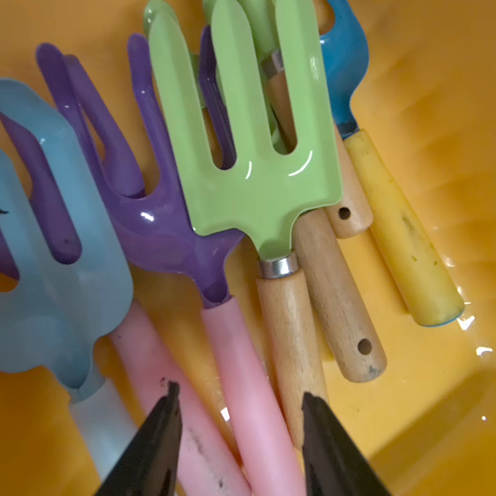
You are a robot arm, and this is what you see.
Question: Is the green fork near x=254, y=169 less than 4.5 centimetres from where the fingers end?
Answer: no

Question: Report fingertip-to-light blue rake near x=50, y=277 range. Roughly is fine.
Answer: The gap is 9 centimetres.

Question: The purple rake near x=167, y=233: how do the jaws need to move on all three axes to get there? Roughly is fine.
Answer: The move is 3 centimetres to the left, 3 centimetres up and 6 centimetres forward.

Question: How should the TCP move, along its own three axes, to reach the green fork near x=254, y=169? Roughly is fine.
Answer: Measured from the fingertips in the end effector's frame, the green fork near x=254, y=169 lies 1 centimetre to the right, 5 centimetres up and 7 centimetres forward.

